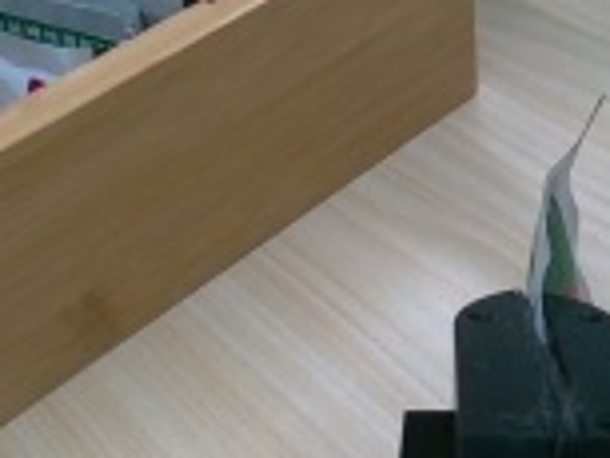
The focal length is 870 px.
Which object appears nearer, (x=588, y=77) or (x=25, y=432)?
(x=25, y=432)

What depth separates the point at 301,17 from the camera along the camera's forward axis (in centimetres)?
23.3

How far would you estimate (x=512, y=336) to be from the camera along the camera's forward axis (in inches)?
3.80

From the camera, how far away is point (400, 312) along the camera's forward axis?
243mm

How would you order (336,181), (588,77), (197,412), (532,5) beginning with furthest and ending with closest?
(532,5) > (588,77) > (336,181) > (197,412)

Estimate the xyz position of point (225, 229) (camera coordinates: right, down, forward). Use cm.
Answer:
(-2.2, 0.0, 25.7)

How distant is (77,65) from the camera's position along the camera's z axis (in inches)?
8.64

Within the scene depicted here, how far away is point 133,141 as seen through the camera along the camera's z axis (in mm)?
221

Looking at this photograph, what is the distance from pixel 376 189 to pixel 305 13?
6.6 cm

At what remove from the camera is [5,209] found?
209mm

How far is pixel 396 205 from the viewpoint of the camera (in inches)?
10.71

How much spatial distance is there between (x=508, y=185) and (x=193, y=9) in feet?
0.354

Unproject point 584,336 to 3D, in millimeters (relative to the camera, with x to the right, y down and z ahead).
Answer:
(32, 12, 97)

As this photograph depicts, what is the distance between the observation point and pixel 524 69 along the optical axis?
30.5 cm

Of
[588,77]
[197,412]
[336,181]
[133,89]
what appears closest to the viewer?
[133,89]

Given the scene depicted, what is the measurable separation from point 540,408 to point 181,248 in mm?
179

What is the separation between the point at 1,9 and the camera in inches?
9.29

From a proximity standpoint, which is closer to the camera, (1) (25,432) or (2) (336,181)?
(1) (25,432)

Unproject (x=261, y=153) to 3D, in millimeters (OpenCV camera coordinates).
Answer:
(-11, -21, 249)

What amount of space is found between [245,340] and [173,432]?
32 millimetres

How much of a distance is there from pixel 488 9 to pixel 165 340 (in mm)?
177

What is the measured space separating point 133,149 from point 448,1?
4.21 inches
